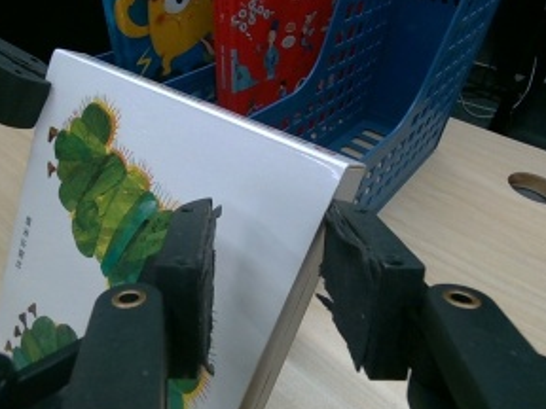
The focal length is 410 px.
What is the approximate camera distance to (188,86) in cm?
33.9

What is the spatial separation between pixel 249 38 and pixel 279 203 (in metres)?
0.27

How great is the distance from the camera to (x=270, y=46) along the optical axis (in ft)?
1.15

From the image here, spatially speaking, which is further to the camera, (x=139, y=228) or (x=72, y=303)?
(x=72, y=303)

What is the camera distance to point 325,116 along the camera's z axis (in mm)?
388

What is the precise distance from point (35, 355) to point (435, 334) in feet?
0.55

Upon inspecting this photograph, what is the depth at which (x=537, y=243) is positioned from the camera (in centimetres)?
35.6

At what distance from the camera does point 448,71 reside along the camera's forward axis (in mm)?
331

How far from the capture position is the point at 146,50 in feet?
1.17

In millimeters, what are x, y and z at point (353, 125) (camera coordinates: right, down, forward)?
(87, -86, 462)

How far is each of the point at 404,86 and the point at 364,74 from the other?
0.168ft

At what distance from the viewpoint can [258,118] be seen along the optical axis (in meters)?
0.30

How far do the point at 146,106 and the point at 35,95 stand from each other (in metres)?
0.06

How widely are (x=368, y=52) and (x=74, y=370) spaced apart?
407mm

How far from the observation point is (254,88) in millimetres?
360

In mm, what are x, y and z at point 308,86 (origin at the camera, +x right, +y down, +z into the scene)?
(27, -95, 333)

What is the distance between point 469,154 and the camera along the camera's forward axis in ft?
1.49

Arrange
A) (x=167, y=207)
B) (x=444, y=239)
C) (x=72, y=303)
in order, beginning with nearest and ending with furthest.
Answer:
(x=167, y=207), (x=72, y=303), (x=444, y=239)

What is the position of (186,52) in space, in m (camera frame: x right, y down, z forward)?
(-0.084, -0.148, 0.393)

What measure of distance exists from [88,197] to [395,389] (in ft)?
0.66

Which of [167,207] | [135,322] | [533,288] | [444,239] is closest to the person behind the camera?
[135,322]

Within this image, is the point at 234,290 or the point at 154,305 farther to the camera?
the point at 234,290

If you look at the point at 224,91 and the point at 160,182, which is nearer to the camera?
the point at 160,182
